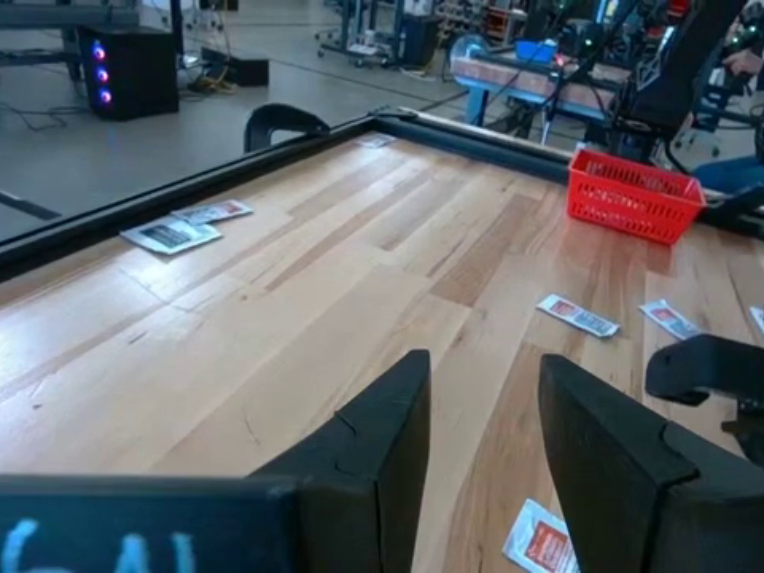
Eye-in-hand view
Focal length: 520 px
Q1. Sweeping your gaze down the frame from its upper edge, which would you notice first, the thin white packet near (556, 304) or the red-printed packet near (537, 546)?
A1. The thin white packet.

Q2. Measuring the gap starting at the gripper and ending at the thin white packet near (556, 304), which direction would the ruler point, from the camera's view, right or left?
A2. Right.

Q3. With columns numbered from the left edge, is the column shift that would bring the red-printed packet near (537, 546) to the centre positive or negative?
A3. Negative.

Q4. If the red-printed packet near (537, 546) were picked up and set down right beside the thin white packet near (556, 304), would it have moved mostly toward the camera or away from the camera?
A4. Away from the camera.

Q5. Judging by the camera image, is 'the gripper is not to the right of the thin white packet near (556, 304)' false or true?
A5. True.

